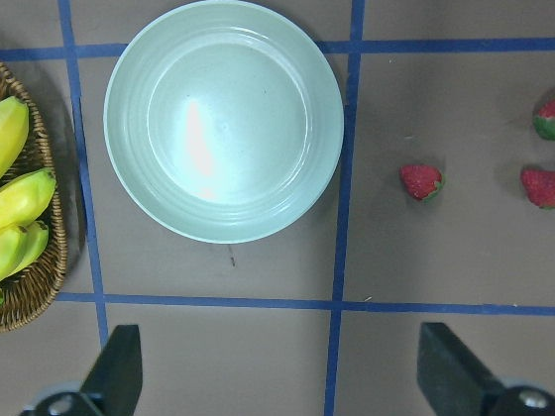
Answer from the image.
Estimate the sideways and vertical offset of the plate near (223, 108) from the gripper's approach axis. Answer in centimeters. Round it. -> left: 4 cm; up: 8 cm
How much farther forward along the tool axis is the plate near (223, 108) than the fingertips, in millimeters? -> 257 mm
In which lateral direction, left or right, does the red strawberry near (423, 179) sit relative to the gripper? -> right
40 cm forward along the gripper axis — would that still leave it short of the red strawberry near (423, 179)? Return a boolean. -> false
